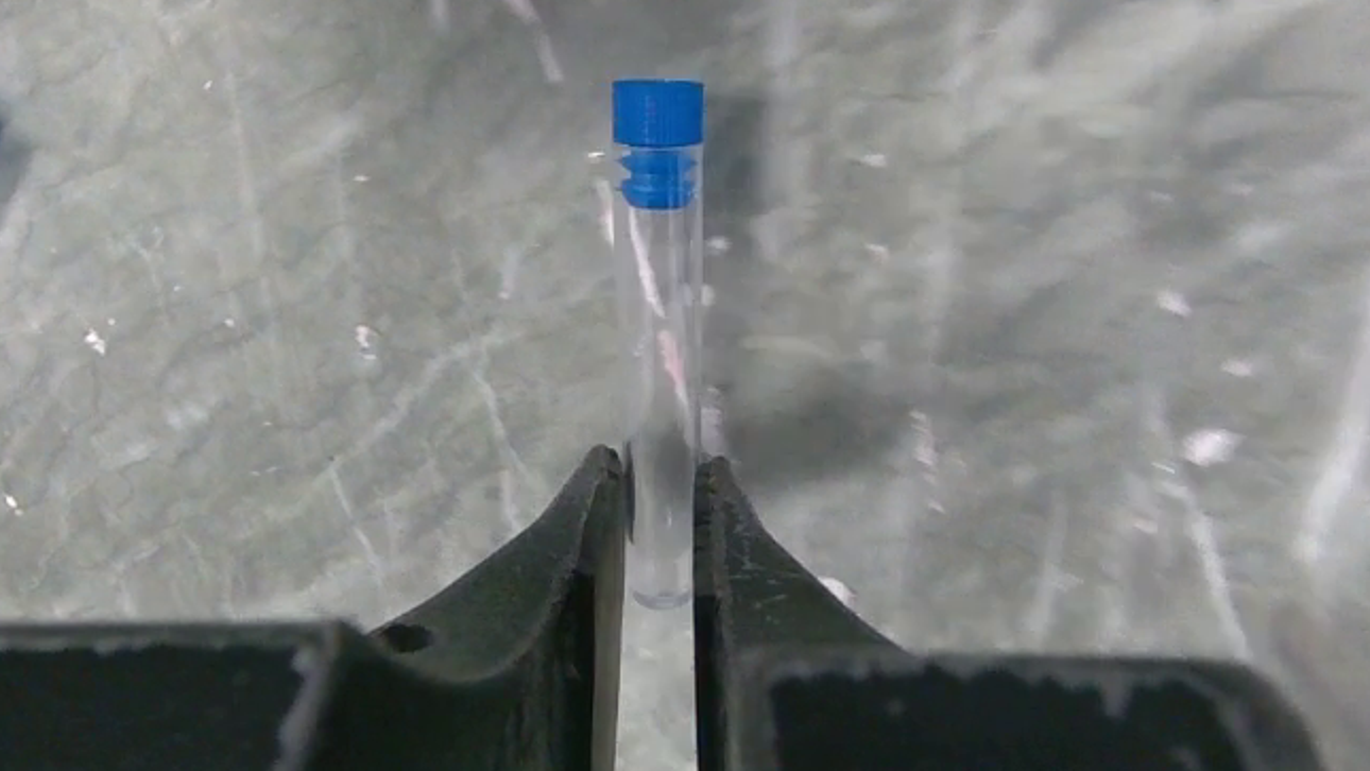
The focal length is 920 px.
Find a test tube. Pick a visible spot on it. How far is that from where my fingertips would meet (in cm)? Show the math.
Where the fingertips would meet: pixel (667, 472), depth ≈ 14.9 cm
Test tube: pixel (653, 103), depth ≈ 12.3 cm
Ahead = object depth − fingertip depth = 12.3 − 14.9 = -2.6 cm
Right of the fingertips ≈ -0.1 cm
Down from the fingertips ≈ -5.3 cm
Distance = √(ahead² + right² + down²) = √((-2.6)² + (-0.1)² + (-5.3)²) = 5.9 cm
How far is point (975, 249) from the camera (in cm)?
15.4
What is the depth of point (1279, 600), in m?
0.176
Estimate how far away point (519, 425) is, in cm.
16.4
